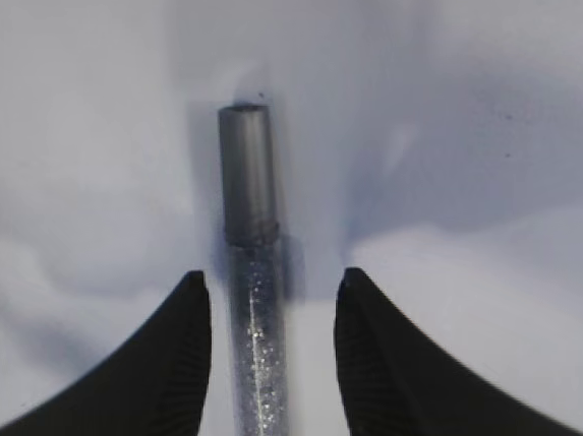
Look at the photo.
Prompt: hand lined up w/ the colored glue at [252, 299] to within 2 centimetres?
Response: Yes

